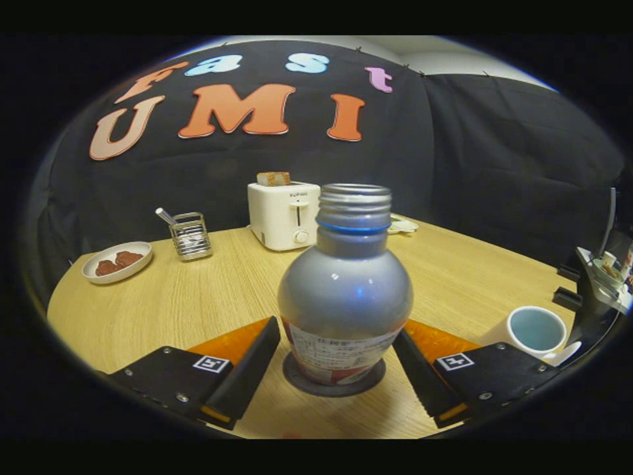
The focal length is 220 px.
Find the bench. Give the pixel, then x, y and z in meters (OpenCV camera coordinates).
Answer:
[163, 304], at (-0.229, 0.110, 0.247)

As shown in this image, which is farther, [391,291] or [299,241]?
[299,241]

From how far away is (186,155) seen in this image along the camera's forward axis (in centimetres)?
50.2

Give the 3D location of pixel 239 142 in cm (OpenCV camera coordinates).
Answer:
(-23.0, -32.3, 55.7)

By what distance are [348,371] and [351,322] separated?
0.06 m

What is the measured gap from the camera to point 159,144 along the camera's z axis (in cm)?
44.5

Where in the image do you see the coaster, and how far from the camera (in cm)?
[324, 390], 13.1 cm

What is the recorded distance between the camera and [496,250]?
17.29 inches

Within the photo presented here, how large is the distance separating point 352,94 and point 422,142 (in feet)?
1.30

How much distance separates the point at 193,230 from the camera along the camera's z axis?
39.3 centimetres

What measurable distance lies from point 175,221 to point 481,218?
37.56 inches

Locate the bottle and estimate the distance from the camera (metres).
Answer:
(344, 304), 0.081 metres

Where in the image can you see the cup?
(534, 330)

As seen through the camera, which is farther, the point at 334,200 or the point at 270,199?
the point at 270,199

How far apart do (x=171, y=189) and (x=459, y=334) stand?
0.74 metres

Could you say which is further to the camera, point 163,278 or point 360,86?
point 360,86

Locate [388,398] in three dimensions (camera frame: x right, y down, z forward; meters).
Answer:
(0.059, 0.154, 0.124)

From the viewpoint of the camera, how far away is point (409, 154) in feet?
2.60

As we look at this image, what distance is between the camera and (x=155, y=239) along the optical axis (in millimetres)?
550

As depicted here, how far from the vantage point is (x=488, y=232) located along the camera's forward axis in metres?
0.63

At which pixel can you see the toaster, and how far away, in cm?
(283,214), 42.1 cm

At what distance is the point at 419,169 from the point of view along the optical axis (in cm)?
83.5
